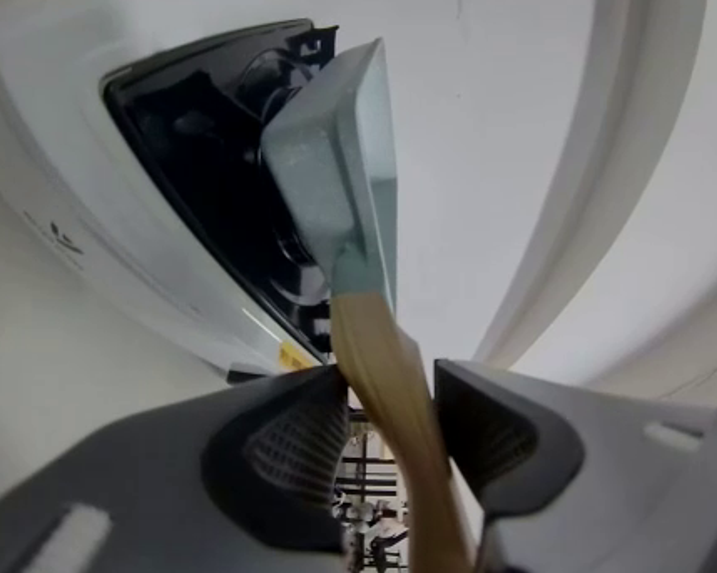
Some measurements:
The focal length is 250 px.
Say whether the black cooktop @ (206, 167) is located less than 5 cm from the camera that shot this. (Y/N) N
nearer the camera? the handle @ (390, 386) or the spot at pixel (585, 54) The handle @ (390, 386)
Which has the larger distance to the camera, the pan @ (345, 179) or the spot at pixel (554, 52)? The spot at pixel (554, 52)
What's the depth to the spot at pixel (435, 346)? 148.8 cm
